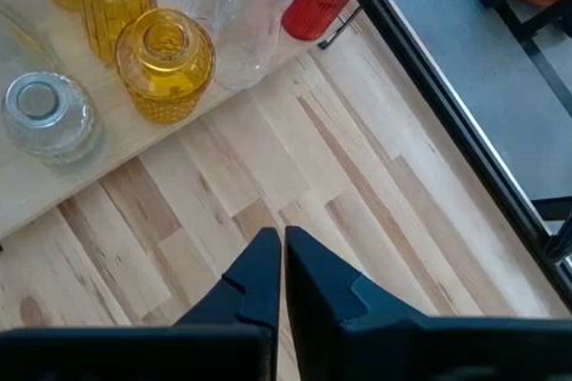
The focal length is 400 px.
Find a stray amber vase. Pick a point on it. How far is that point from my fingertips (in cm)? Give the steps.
Where the fingertips would meet: at (282, 243), depth: about 10.9 cm
Stray amber vase: at (165, 53), depth: about 26.8 cm
Ahead = object depth - fingertip depth = 26.8 - 10.9 = 15.9 cm
Right of the fingertips: about -6.4 cm
Down from the fingertips: about -10.2 cm
Total distance = sqrt(ahead^2 + right^2 + down^2) = sqrt(15.9^2 + (-6.4)^2 + (-10.2)^2) = 19.9 cm
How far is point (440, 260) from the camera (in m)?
0.44
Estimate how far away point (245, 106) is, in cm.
42.5
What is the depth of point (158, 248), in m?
0.38
